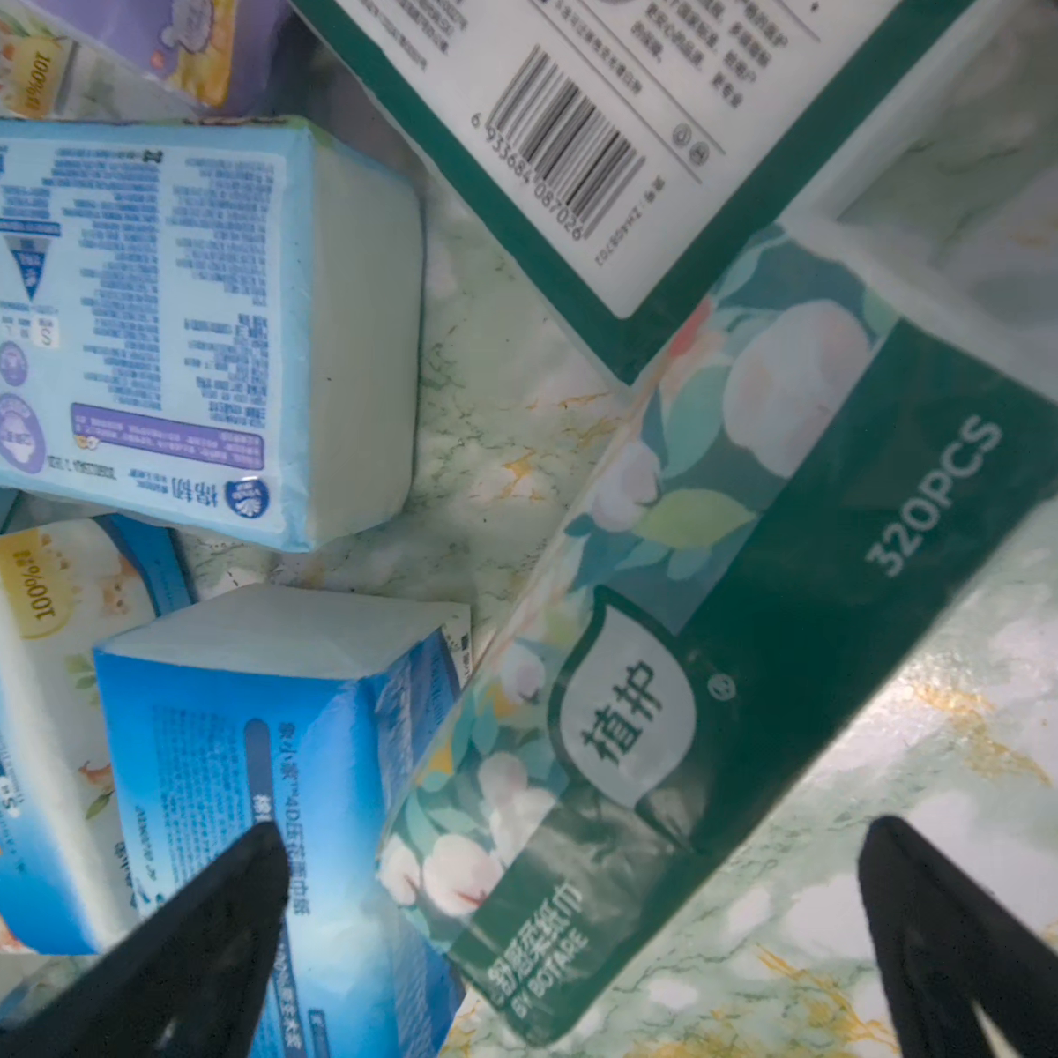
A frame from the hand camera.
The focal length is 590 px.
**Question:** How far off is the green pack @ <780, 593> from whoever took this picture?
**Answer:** 8.7 cm

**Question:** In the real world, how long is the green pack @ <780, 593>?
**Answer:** 13.7 cm

